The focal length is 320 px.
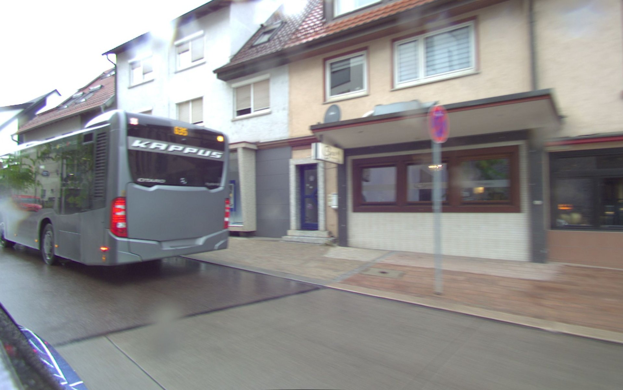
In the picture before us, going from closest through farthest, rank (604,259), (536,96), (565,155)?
1. (536,96)
2. (604,259)
3. (565,155)

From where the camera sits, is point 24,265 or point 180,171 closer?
point 180,171

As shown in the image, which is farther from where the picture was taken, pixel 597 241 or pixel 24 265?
pixel 24 265

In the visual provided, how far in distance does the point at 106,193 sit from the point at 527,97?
7582mm

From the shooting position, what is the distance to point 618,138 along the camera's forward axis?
6.46 meters

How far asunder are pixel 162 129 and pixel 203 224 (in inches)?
77.9

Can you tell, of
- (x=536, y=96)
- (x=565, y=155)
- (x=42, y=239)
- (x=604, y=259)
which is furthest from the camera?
(x=42, y=239)

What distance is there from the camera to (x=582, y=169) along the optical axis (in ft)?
22.1

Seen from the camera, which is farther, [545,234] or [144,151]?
[545,234]

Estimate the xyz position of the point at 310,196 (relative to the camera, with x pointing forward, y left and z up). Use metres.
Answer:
(10.65, -0.12, -0.08)

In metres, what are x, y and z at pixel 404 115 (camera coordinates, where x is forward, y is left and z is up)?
(6.89, -2.09, 1.62)

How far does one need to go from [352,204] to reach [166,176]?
197 inches

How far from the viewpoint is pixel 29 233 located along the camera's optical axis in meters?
8.12

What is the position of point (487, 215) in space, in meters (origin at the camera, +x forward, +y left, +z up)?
(7.36, -4.10, -0.48)

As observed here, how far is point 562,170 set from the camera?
6.94 metres

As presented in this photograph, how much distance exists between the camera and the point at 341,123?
315 inches

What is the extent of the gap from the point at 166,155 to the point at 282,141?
17.3ft

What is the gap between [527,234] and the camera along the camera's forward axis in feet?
22.8

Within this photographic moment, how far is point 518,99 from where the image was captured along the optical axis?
5.85 m

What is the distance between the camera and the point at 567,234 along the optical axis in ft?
22.1

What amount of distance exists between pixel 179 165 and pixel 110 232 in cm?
169

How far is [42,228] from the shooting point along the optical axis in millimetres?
7615

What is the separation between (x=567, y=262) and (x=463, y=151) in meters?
3.02
